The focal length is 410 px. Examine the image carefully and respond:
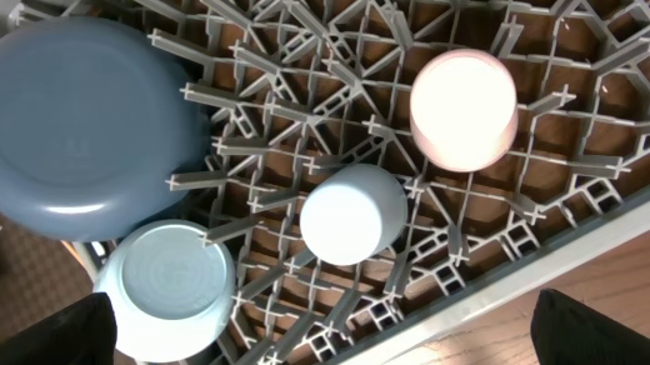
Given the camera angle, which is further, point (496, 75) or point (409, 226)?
point (409, 226)

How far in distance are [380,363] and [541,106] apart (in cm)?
24.7

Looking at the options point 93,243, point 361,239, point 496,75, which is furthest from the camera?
point 93,243

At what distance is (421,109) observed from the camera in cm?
23.5

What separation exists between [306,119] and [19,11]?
32.5 cm

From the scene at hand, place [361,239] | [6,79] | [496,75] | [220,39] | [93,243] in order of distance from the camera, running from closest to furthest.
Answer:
[496,75], [361,239], [6,79], [93,243], [220,39]

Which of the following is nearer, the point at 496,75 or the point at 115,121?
the point at 496,75

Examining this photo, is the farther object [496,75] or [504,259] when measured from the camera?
[504,259]

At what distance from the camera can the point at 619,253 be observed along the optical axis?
12.37 inches

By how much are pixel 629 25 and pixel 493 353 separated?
28.1 centimetres

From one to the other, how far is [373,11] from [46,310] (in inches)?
20.02

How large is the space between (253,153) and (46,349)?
0.31 meters

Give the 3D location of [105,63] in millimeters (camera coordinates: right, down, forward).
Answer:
(-177, -96, 325)

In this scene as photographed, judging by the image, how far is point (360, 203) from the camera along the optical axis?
0.872ft

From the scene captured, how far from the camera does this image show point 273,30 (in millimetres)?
380

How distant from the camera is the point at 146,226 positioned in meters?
0.34

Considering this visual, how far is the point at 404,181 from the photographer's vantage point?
13.77 inches

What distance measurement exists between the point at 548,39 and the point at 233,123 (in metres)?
0.28

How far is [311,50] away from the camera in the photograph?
1.213ft

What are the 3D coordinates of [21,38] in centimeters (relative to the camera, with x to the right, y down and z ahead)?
(-24.1, -11.5, 31.9)

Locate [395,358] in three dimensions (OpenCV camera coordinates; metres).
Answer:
(0.065, 0.160, 0.371)

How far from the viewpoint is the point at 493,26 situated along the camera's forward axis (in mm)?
327

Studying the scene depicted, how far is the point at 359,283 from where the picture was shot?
1.235 ft
